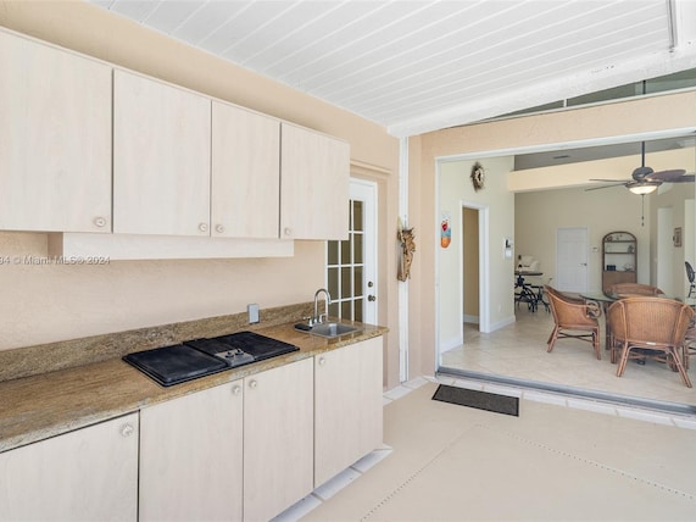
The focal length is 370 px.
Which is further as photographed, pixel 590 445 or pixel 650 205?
pixel 650 205

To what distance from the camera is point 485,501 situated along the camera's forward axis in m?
2.14

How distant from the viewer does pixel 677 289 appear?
7268 millimetres

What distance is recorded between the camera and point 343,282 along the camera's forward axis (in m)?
3.46

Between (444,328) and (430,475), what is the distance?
2.93m

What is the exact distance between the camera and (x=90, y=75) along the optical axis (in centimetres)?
150

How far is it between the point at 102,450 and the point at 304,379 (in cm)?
97

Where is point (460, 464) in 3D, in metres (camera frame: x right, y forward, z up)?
(0.76, 2.51, -1.38)

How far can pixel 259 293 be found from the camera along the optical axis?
103 inches

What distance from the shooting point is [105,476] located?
1330 millimetres

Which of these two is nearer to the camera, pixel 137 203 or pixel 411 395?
pixel 137 203

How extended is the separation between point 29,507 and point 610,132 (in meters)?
4.56

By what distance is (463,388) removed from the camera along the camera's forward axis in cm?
384

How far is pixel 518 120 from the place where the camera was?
149 inches

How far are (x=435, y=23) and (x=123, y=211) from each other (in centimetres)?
181

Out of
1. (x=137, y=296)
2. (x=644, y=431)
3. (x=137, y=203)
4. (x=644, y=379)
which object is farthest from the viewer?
(x=644, y=379)

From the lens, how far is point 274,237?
2.23 metres

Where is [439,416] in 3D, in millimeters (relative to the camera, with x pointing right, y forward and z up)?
(790, 3203, -1348)

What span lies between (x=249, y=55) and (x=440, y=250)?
3.42 meters

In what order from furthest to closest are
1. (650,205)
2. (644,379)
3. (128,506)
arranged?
(650,205), (644,379), (128,506)

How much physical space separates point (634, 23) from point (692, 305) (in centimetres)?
312

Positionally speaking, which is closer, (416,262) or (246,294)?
(246,294)

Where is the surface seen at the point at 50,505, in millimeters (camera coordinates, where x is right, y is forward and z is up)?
(-996, 1219, -817)
